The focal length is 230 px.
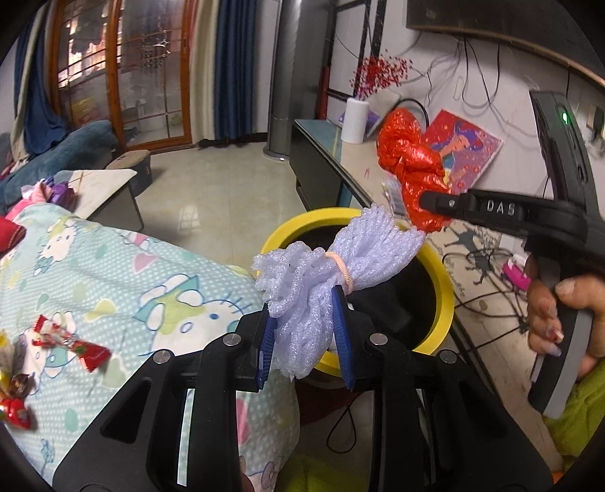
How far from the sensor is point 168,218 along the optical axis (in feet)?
3.694

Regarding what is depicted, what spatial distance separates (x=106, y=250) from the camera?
201 mm

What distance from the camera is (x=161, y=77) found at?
1.464 meters

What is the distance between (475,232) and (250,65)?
1892 millimetres

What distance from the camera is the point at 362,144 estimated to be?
3.076 feet

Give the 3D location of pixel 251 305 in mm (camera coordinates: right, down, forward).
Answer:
(-44, 55, 191)

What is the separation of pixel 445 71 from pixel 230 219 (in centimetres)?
121.4

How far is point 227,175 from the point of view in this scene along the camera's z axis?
4.963 feet

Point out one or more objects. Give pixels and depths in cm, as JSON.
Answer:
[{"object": "cartoon-print blanket", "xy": [114, 273], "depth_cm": 18.4}, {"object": "yellow-rimmed bin", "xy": [442, 280], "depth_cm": 29.0}]

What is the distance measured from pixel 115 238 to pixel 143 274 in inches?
3.17

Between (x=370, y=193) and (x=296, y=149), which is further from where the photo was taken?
(x=296, y=149)

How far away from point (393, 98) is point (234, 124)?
1.327 m

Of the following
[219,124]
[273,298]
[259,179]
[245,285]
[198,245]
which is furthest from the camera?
[219,124]

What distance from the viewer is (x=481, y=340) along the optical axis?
0.970ft

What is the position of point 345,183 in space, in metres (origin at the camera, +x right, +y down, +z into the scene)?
(0.137, -0.182, 0.712)

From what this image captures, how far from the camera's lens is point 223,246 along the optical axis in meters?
1.025

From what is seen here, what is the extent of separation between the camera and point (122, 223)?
2.203ft

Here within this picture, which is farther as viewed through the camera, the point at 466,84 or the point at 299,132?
the point at 299,132
